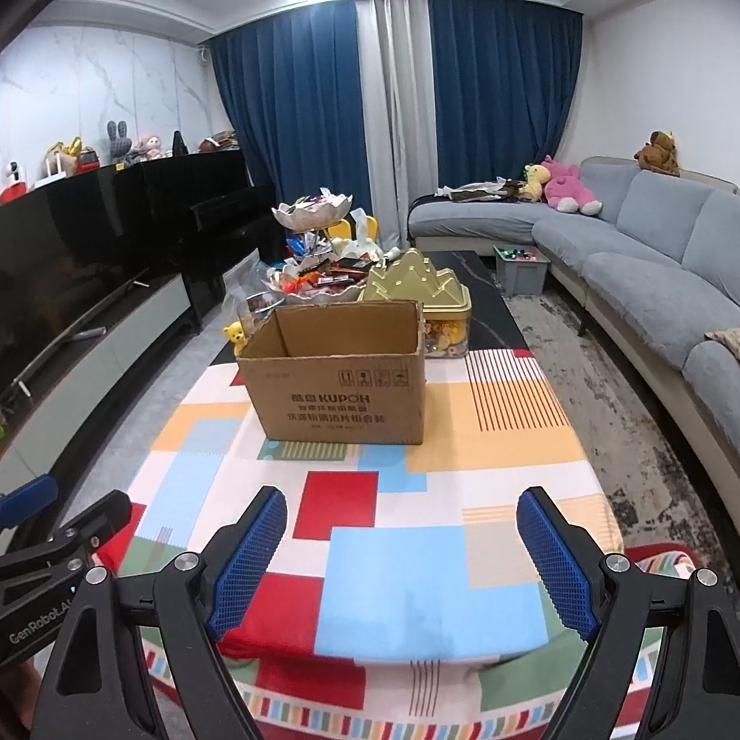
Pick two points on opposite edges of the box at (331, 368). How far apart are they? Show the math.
Physical size ~ 20.4 cm
Opposite edges: (331, 304), (331, 442)
Apparent size = 442 - 304 = 138 px
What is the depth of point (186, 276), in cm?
161.0
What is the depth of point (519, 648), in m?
0.25
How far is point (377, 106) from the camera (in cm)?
198.2
